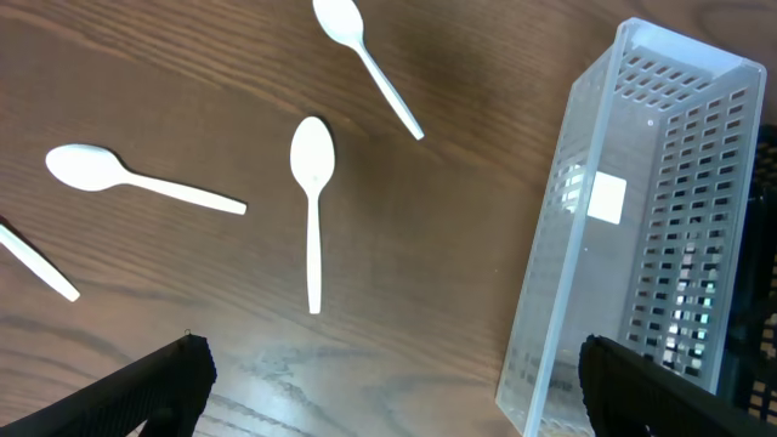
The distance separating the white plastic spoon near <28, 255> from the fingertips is 36.4 centimetres.
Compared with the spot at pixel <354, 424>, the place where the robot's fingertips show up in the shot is higher.
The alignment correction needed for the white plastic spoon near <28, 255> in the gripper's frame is 29.1 centimetres to the left and 9.2 centimetres down.
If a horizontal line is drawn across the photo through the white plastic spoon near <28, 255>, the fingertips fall below it.
